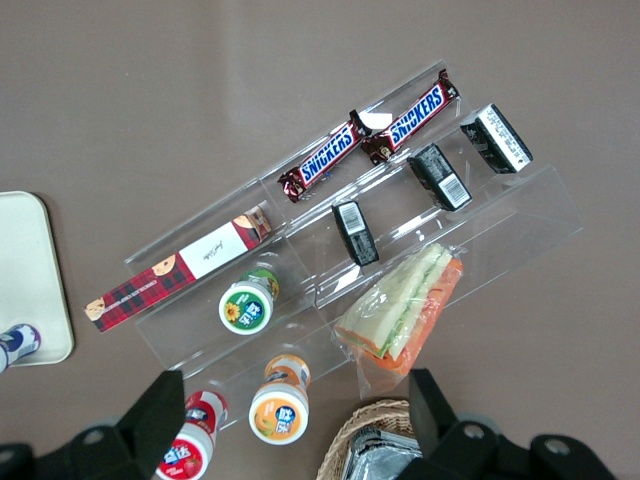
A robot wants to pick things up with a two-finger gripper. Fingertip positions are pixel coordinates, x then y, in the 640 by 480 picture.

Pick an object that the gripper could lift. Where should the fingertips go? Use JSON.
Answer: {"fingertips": [[334, 238], [374, 220]]}

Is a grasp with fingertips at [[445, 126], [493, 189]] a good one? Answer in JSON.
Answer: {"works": false, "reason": "misses"}

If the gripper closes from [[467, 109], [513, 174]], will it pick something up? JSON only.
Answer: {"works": true}

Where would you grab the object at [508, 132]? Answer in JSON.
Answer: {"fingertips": [[469, 158], [514, 122]]}

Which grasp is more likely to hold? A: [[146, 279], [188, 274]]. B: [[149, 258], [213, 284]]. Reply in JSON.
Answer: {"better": "B", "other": "too_narrow"}

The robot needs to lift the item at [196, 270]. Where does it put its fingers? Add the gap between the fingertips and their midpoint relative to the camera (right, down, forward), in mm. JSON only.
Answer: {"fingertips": [[168, 249], [196, 293]], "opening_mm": 67, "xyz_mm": [-181, 40, 493]}

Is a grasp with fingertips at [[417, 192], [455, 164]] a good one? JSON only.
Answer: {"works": true}

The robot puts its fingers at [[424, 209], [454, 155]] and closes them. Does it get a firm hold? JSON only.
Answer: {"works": true}

